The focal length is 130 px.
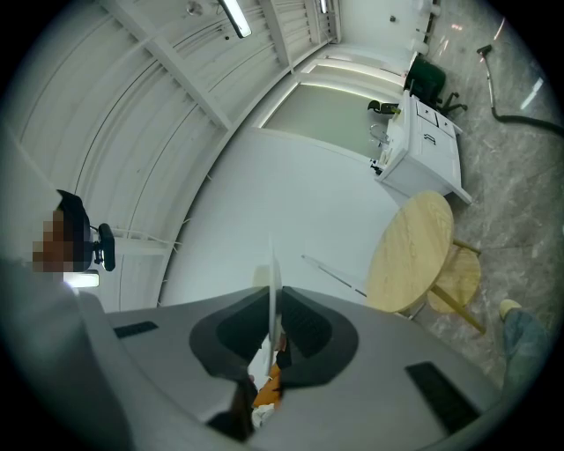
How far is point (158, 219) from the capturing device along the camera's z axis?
1.413m

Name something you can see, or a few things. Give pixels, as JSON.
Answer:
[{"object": "table", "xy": [414, 251]}, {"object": "plate", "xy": [271, 269]}]

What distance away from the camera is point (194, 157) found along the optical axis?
5.000 ft

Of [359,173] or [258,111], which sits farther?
[258,111]

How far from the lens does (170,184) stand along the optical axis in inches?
55.20

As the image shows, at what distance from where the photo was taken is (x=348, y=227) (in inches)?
46.14

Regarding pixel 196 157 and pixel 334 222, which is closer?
pixel 334 222

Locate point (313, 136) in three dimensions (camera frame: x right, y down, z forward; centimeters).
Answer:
(44.0, -115.3, 157.6)

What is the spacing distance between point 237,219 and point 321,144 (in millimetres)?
1301

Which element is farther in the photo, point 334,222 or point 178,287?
point 178,287

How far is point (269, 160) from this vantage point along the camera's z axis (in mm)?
1526

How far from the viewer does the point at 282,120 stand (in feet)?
5.869

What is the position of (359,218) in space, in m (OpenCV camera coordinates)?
(0.745, -0.035, 1.159)

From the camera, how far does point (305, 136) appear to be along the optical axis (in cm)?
146.7

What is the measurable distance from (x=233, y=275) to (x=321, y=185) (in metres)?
1.349

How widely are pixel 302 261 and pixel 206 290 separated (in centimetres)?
123.9

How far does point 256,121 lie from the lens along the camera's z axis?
1749mm

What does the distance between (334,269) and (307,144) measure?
1409 mm
